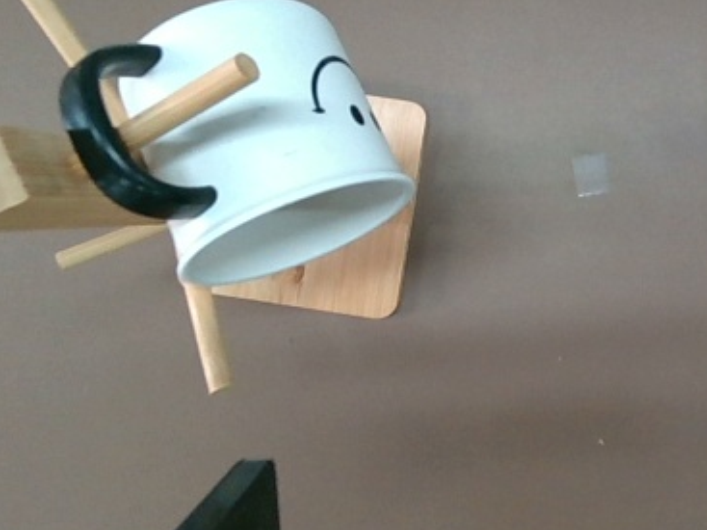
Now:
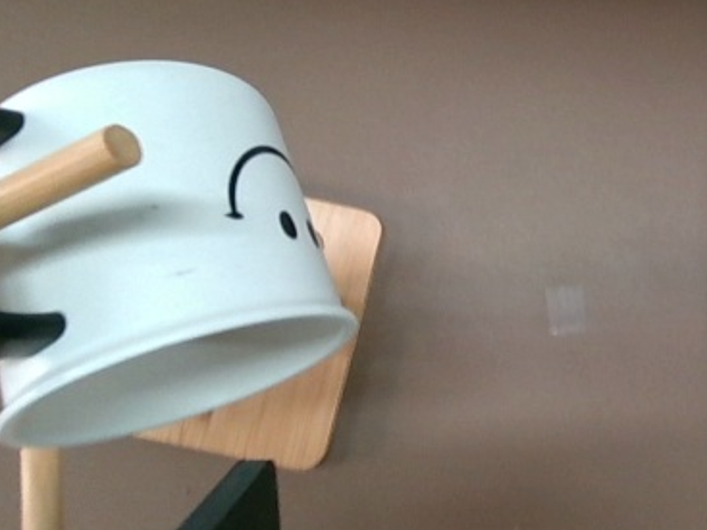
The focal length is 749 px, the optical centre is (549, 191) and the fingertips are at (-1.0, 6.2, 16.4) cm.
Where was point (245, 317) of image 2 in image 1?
[336, 182]
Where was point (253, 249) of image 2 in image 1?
[335, 134]
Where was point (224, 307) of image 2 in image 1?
[321, 176]
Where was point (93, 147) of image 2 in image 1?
[229, 70]
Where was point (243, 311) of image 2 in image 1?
[334, 178]
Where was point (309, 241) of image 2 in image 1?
[373, 126]
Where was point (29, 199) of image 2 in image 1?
[190, 108]
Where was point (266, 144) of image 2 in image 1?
[333, 54]
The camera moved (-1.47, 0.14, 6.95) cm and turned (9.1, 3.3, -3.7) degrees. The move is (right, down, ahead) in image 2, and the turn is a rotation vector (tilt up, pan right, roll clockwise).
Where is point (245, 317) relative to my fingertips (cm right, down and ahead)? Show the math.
Match in image 1: (336, 182)
Lens distortion: small
With the camera's turn undone = (336, 182) rotated by (-9.1, -3.3, 3.7) degrees = (283, 287)
Disparity in x = 283 - 245 = 38 px
Pixels from centre = 283 - 549 = -266 px
Depth = (focal length × move right - pixels from centre × move ahead) / disparity = (749 × (-1.47) - (-266) × 6.95) / 38 = (-1101.03 - (-1848.7)) / 38 = 747.67 / 38 = 19.7 cm
Right of the camera = (x - centre x) × depth / focal length = (245 - 549) × 19.7 / 749 = -8.0 cm
Down from the camera = (y - centre y) × depth / focal length = (317 - 191) × 19.7 / 749 = 3.3 cm
Offset = (right, down, depth) - fingertips = (-8.0, 3.3, 19.7) - (-1.0, 6.2, 16.4) = (-7.0, -2.9, 3.3) cm
Between the fingers? no
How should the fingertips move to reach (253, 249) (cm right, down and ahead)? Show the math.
Match in image 1: (335, 134)
Lens distortion: small
With the camera's turn undone = (335, 134) rotated by (-9.1, -3.3, 3.7) degrees = (288, 238)
Disparity in x = 288 - 253 = 35 px
Pixels from centre = 288 - 549 = -261 px
Depth = (focal length × move right - pixels from centre × move ahead) / disparity = (749 × (-1.47) - (-261) × 6.95) / 35 = (-1101.03 - (-1813.95)) / 35 = 712.92 / 35 = 20.4 cm
Right of the camera = (x - centre x) × depth / focal length = (253 - 549) × 20.4 / 749 = -8.1 cm
Down from the camera = (y - centre y) × depth / focal length = (249 - 191) × 20.4 / 749 = 1.6 cm
Offset = (right, down, depth) - fingertips = (-8.1, 1.6, 20.4) - (-1.0, 6.2, 16.4) = (-7.1, -4.6, 4.0) cm
Between the fingers? no
